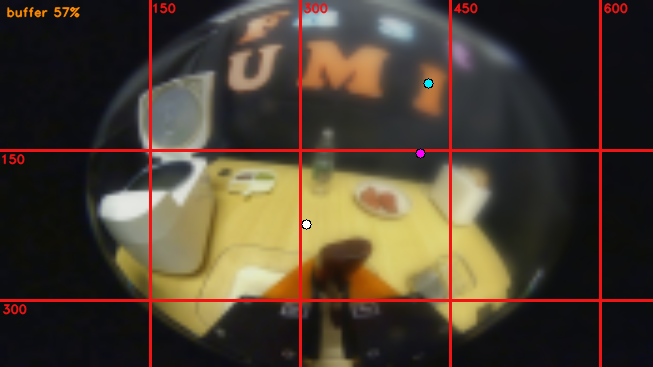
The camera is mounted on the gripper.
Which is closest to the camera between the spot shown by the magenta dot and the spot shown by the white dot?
the spot shown by the white dot
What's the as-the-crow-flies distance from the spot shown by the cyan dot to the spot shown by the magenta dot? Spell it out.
forty-one centimetres
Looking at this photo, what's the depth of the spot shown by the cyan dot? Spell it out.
fifty centimetres
